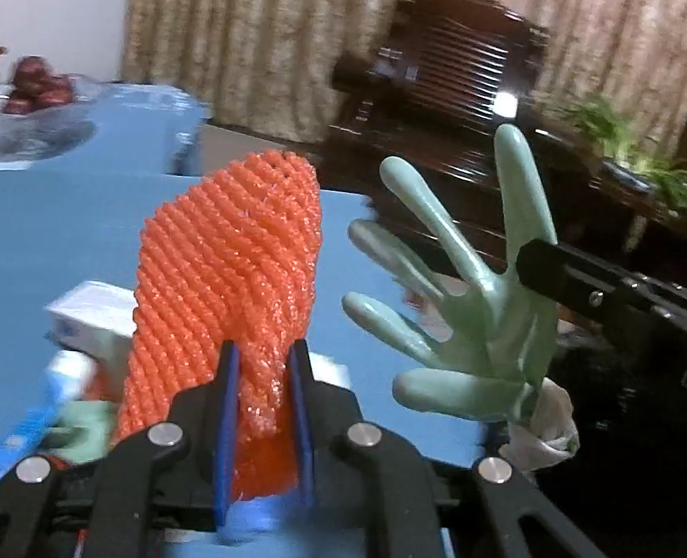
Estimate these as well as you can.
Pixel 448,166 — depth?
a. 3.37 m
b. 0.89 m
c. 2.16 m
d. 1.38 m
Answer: d
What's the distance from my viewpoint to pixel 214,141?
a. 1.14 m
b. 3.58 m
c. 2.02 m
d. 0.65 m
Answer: c
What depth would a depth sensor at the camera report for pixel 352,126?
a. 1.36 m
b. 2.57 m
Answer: a
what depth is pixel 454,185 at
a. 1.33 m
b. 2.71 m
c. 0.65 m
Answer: a
